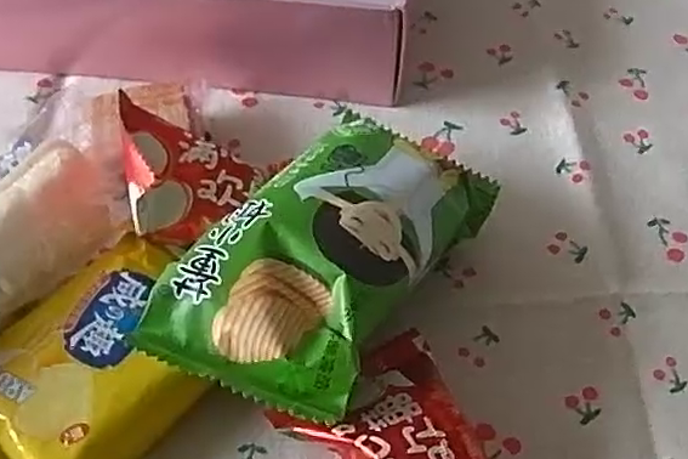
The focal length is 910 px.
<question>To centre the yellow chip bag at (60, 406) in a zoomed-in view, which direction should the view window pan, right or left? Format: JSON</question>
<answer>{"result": "left"}</answer>
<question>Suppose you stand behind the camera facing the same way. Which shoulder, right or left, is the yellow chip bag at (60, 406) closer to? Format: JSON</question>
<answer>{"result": "left"}</answer>
